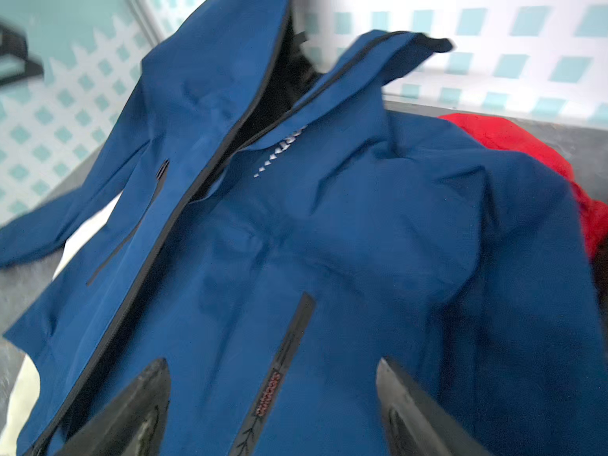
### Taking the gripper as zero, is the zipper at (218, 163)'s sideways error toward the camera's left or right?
left

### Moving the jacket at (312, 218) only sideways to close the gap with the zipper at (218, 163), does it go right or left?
left

